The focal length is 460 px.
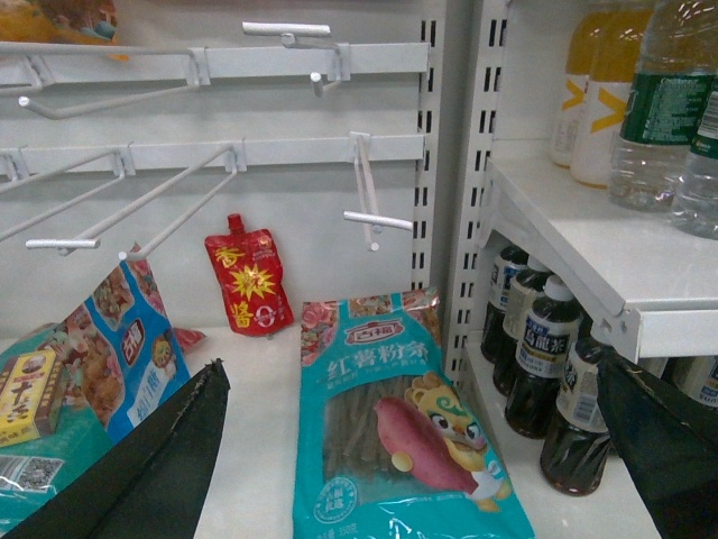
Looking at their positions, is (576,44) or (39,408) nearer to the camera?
(39,408)

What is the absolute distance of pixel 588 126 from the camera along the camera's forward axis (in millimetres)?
448

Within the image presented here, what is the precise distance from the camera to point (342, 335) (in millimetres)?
607

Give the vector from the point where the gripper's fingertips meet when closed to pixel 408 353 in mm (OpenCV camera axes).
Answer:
(38, 63, 436)

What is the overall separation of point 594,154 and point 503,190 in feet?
0.33

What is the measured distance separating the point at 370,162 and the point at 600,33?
0.28 m

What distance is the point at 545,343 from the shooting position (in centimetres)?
48.5

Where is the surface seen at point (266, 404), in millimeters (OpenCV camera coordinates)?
(-122, 147, 536)

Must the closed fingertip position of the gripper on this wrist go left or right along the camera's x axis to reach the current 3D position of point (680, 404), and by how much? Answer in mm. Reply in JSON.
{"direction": "right", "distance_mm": 47}

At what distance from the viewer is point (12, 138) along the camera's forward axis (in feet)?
1.70

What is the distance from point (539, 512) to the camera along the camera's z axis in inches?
18.49

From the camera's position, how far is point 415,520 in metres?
0.37

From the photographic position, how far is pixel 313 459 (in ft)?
1.46

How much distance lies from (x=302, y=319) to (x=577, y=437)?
38.1 cm

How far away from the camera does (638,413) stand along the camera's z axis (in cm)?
8.7

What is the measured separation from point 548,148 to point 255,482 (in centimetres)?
51.9

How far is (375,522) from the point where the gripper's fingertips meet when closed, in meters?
0.33

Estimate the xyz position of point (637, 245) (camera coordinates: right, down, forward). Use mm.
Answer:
(209, -28, 349)

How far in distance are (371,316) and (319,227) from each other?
0.14 metres

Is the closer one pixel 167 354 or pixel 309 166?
pixel 167 354

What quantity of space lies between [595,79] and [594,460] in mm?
380

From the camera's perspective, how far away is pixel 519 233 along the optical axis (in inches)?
18.49

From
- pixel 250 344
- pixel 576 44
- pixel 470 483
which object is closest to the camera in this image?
pixel 470 483

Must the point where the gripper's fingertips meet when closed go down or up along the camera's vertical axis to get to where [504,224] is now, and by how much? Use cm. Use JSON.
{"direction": "up", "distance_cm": 8.9}

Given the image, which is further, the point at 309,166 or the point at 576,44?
the point at 309,166

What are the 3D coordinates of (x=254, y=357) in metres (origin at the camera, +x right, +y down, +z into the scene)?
(-0.156, 0.104, 0.612)

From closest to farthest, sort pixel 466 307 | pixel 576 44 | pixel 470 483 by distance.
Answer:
1. pixel 470 483
2. pixel 576 44
3. pixel 466 307
